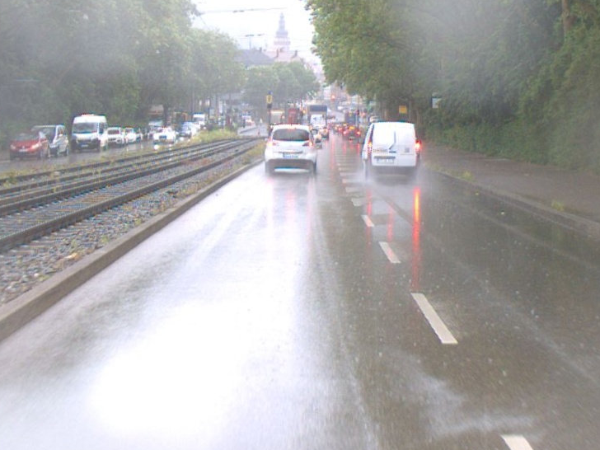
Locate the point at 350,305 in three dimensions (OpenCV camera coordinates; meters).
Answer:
(0.44, 0.66, 11.50)

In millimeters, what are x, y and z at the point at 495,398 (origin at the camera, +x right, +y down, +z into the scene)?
(1118, 942, 7633)

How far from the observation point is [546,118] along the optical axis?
5009 centimetres

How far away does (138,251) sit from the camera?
53.6 ft

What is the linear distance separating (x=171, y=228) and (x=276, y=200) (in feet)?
85.0

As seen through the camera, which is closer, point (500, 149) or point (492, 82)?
point (492, 82)

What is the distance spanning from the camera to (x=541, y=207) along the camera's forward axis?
84.4ft

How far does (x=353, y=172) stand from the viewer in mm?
40623

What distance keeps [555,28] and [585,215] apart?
2823cm

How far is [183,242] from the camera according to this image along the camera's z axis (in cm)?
1787

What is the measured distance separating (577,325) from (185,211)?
14000 millimetres

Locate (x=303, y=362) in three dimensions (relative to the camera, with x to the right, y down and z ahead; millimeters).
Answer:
(29, 843, 8705)

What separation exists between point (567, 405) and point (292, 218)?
3772 cm

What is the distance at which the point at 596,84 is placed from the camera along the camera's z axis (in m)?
38.6

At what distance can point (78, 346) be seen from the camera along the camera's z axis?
369 inches

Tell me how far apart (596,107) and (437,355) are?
1382 inches

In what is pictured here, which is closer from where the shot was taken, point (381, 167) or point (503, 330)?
point (503, 330)

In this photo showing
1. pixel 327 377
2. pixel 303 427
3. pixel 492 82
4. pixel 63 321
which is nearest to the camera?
pixel 303 427

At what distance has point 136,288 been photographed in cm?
1274

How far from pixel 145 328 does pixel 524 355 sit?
2915 mm

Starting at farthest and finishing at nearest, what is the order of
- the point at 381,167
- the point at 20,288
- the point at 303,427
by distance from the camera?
the point at 381,167
the point at 20,288
the point at 303,427

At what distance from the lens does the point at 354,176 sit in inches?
1604
